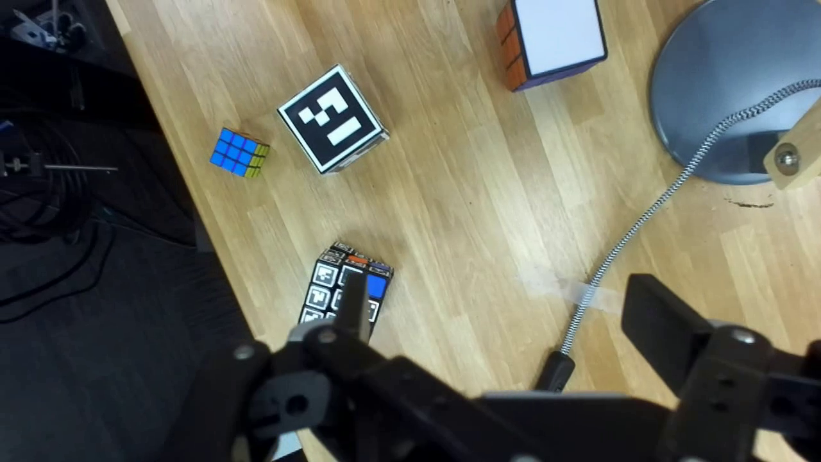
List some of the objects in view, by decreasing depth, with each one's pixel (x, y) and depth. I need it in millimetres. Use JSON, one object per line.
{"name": "clear tape strip", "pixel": [538, 282], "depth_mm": 393}
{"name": "small blue Rubik's cube", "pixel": [242, 155], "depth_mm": 360}
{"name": "round gray lamp base", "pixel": [725, 57], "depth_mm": 355}
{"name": "large white-faced Rubik's cube", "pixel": [331, 271], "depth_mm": 340}
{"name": "black and white marker cube", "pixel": [331, 120], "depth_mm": 328}
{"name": "large white-faced Rubik's cube", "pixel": [542, 42], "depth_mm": 312}

